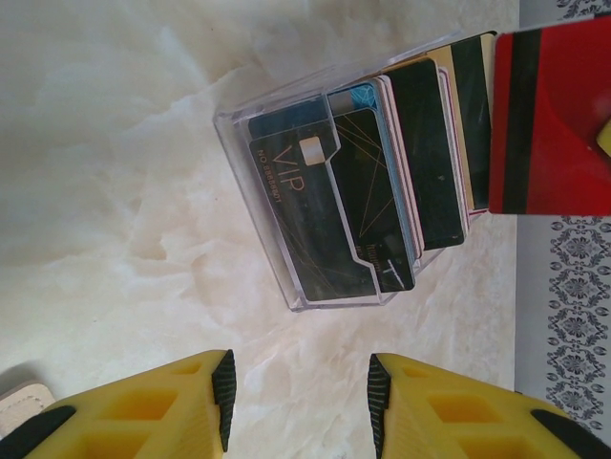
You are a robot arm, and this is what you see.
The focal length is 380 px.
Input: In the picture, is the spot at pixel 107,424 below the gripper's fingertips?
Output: Yes.
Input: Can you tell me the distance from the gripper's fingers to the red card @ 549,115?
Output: 16.0 centimeters.
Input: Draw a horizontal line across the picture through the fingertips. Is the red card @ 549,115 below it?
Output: No.
